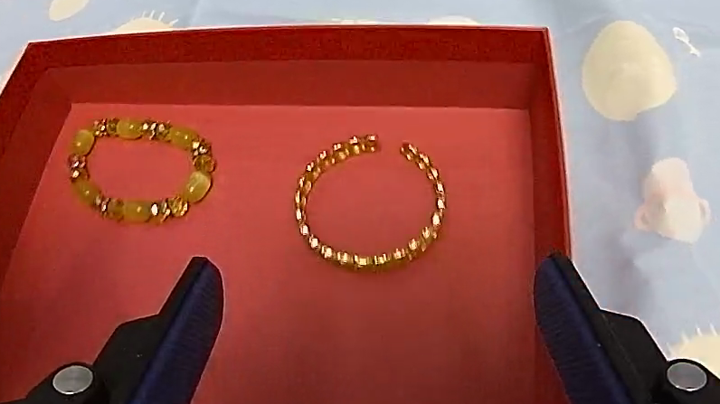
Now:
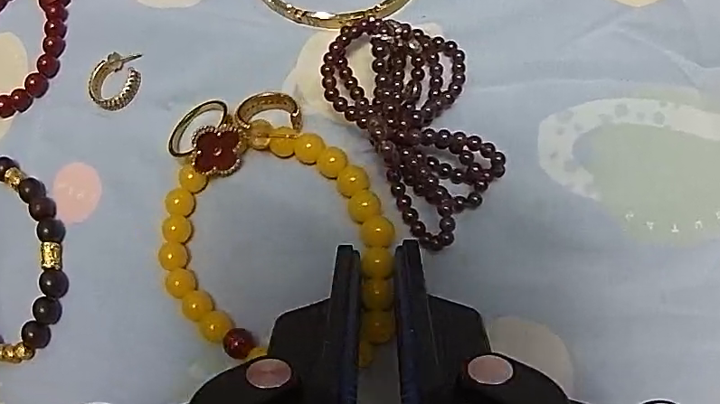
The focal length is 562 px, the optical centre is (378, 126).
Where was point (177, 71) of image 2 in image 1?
out of view
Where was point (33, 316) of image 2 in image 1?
out of view
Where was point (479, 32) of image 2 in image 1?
out of view
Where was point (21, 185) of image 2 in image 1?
out of view
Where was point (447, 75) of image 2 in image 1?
out of view
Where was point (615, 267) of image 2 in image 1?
out of view
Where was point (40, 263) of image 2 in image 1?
out of view
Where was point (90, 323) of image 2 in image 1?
out of view
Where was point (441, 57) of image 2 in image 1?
out of view
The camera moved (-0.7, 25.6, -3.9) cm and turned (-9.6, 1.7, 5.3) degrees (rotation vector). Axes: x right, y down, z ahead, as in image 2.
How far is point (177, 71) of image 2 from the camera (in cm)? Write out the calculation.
Match in image 1: out of view, so can't triangulate
Depth by eye ≈ 16.0 cm
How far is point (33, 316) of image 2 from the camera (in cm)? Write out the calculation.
Match in image 1: out of view, so can't triangulate
Depth by eye ≈ 13.2 cm
